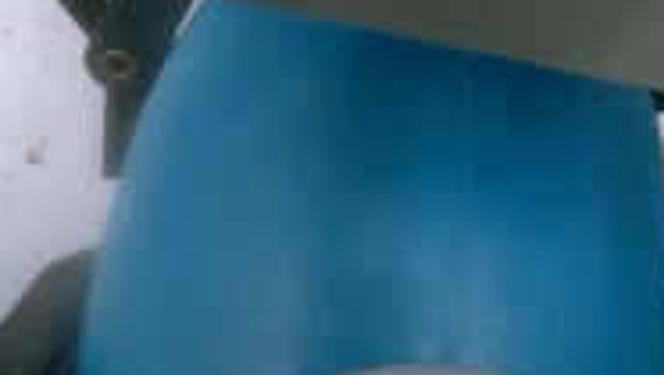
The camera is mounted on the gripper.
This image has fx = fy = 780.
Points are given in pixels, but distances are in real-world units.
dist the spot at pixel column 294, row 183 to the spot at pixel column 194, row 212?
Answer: The distance is about 0.010 m.
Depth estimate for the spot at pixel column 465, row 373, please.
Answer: 0.067 m, roughly.
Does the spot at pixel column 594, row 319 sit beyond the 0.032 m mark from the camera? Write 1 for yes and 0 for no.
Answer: 1
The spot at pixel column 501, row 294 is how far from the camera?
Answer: Somewhere near 0.072 m.
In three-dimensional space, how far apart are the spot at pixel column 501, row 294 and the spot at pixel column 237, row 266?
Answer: Around 0.024 m.
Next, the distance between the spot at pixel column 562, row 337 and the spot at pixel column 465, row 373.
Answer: Estimated: 0.012 m.
